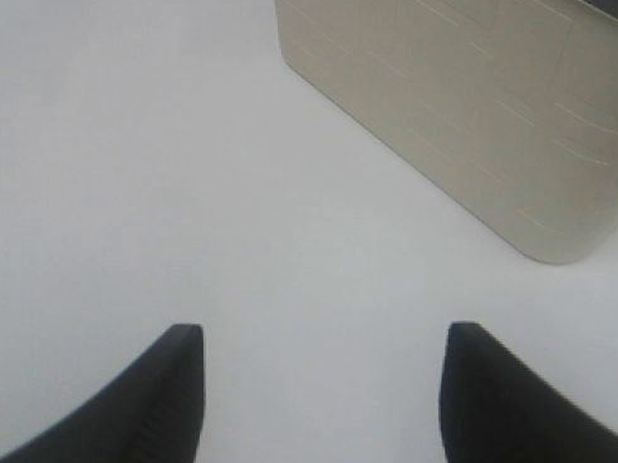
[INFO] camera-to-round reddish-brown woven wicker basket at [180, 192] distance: not in this picture
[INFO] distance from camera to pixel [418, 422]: 0.355 meters
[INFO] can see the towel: NO
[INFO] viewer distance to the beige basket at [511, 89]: 0.339 meters
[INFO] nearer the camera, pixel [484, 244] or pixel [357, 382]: pixel [357, 382]
